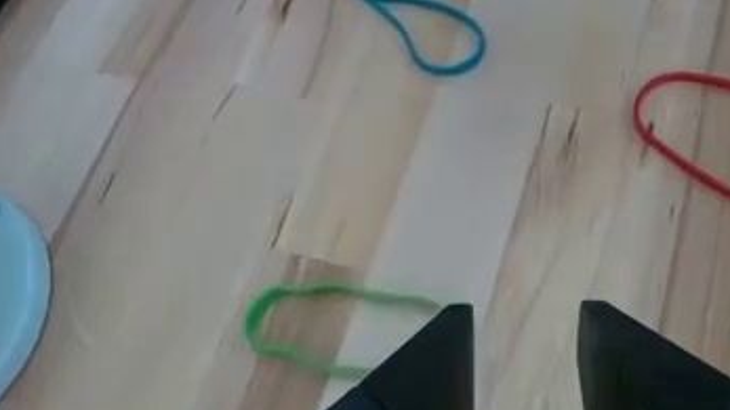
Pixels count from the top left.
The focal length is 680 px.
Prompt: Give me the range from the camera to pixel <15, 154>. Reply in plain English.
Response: Close to 314 mm.

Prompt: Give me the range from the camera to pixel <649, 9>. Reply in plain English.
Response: Close to 250 mm.

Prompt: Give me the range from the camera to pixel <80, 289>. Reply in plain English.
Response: Close to 274 mm.

